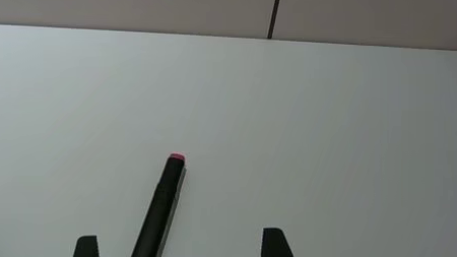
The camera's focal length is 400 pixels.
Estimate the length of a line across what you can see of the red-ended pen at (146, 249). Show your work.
Real size ≈ 1.8 cm
Endpoints: (135, 246), (160, 254)
Size in the image = √((160 − 135)² + (254 − 246)²) = 26 px
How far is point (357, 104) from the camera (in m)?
0.38
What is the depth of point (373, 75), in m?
0.40
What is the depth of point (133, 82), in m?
0.39
